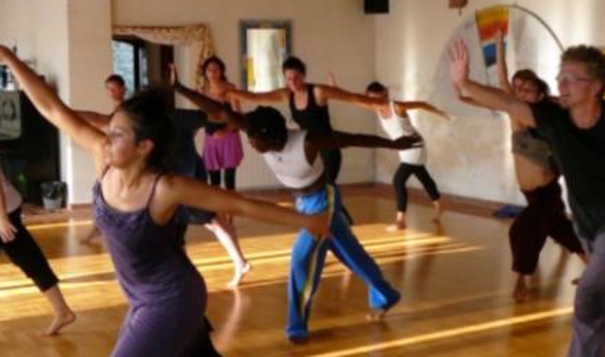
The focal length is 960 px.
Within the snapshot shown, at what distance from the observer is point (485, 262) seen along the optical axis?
22.9 ft

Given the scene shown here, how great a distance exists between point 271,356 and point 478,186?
6.08 meters

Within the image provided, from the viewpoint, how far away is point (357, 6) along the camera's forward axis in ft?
38.8

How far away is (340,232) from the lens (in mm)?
4841

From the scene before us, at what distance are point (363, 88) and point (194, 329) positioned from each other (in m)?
9.28

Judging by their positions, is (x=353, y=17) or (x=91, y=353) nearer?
(x=91, y=353)

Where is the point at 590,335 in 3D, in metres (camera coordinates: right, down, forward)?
(1.14, 0.62, 3.78)

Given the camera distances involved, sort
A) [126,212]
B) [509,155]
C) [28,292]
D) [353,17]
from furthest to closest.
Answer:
[353,17] → [509,155] → [28,292] → [126,212]

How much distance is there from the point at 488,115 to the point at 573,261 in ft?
10.9

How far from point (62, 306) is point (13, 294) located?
112 cm

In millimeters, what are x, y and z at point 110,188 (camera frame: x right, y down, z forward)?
(-552, 30, 2755)

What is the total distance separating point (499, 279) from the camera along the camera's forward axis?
6394 millimetres

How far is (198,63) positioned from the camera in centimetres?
1081

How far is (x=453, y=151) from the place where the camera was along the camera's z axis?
34.9 ft

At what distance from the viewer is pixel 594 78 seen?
11.7ft

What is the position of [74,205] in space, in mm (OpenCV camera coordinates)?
(-2409, 287, 10094)

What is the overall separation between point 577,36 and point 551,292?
3.65m

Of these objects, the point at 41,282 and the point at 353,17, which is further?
the point at 353,17

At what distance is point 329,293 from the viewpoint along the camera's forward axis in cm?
594

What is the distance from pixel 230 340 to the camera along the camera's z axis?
192 inches

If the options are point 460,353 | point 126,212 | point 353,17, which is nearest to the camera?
point 126,212

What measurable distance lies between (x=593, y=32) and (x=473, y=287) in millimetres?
3600

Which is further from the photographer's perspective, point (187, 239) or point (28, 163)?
point (28, 163)
